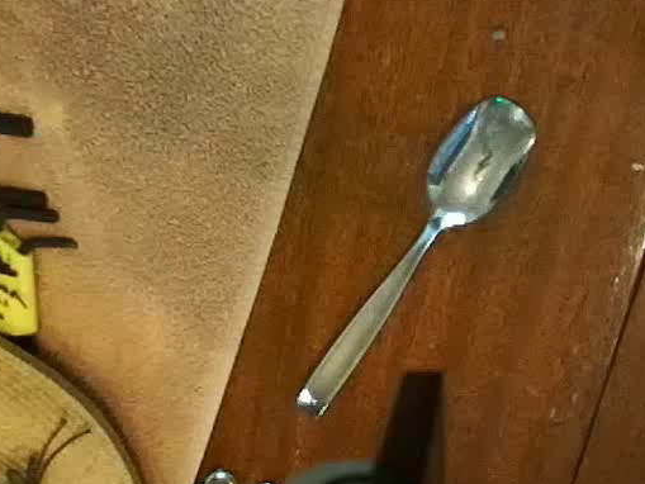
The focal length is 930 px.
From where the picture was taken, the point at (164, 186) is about fifty centimetres away.
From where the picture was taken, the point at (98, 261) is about fifty-three centimetres away.
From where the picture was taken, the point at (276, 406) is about fifty-two centimetres away.
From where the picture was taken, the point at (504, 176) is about forty-three centimetres away.
